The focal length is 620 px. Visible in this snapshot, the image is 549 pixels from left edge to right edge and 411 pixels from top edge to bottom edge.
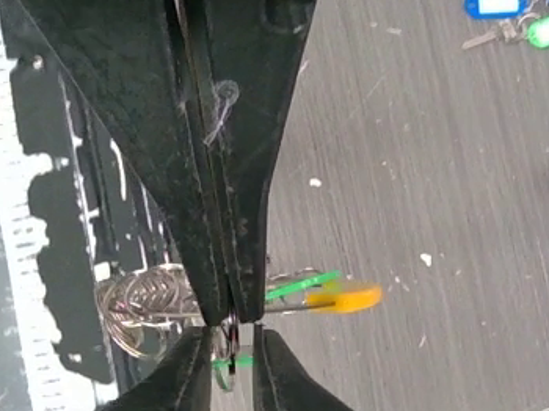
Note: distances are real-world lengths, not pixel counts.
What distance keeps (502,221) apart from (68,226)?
1.129 ft

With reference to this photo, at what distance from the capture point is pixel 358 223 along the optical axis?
0.493 meters

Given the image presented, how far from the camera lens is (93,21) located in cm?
8.6

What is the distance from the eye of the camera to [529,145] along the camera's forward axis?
506 millimetres

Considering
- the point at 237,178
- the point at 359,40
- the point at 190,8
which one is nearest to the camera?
the point at 190,8

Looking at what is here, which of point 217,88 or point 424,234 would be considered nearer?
point 217,88

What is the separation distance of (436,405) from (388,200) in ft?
0.545

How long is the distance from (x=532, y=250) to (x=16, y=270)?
0.409 m

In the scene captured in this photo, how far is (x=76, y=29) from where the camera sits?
86 millimetres

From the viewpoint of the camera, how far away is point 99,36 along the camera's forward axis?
8.8 cm

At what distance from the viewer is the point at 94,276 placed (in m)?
0.477

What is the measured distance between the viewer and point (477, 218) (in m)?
0.497

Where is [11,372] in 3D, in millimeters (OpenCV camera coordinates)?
(-208, 131, 464)

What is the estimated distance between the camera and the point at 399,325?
484mm

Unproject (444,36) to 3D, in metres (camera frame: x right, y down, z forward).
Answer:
(0.135, -0.134, 0.514)

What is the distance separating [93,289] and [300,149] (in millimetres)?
198

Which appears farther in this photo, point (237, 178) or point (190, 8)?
point (237, 178)
